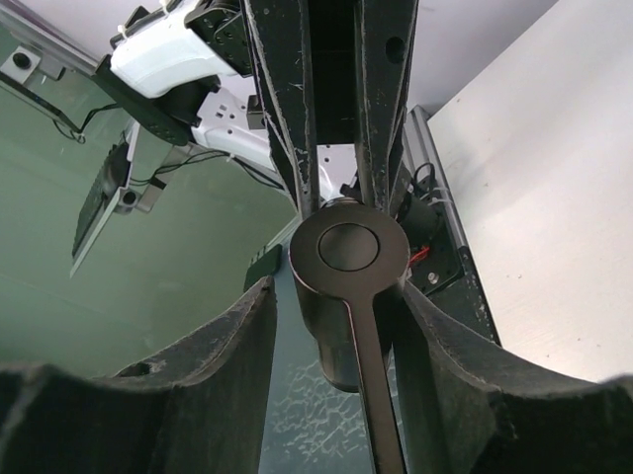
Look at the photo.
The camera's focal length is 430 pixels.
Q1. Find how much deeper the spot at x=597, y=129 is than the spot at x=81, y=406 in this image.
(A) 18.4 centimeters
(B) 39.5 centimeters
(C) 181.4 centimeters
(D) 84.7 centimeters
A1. (B) 39.5 centimeters

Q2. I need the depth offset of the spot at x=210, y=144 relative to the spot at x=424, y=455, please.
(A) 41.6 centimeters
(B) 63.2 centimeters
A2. (A) 41.6 centimeters

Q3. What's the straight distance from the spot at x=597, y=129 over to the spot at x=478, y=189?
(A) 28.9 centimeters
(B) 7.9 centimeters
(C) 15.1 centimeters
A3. (C) 15.1 centimeters

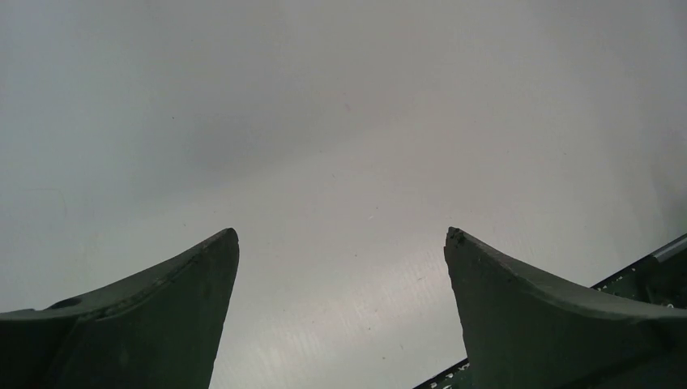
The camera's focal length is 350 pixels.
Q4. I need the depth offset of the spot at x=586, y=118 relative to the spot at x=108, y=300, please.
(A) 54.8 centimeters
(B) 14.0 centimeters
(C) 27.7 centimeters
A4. (C) 27.7 centimeters

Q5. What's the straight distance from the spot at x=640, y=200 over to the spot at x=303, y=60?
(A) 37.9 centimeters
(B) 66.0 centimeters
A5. (A) 37.9 centimeters

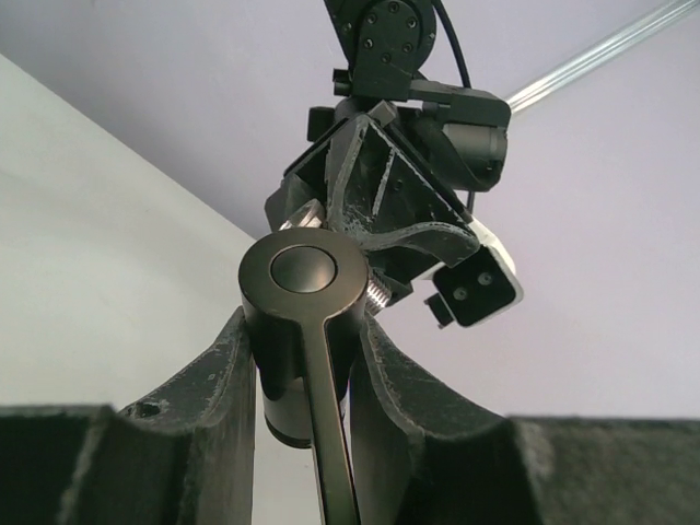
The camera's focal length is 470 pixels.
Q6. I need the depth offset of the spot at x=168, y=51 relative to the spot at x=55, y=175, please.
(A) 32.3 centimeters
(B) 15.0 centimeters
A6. (B) 15.0 centimeters

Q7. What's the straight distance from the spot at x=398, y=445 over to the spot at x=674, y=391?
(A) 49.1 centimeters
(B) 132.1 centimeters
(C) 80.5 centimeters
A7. (C) 80.5 centimeters

